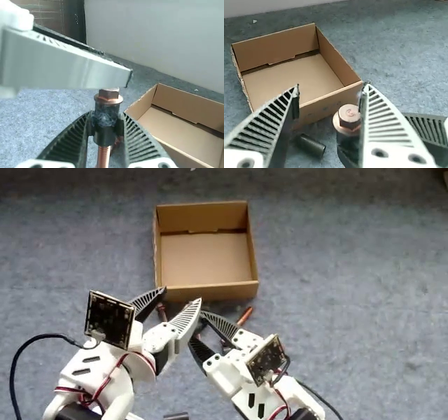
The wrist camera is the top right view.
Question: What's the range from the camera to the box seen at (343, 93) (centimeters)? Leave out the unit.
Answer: 27.8

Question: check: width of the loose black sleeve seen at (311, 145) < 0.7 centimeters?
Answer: No

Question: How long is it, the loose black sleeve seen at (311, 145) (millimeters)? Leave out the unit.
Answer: 40

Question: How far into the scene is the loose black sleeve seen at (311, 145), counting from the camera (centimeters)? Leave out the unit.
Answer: 25.8

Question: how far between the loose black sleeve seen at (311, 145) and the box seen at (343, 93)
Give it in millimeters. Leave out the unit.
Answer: 76

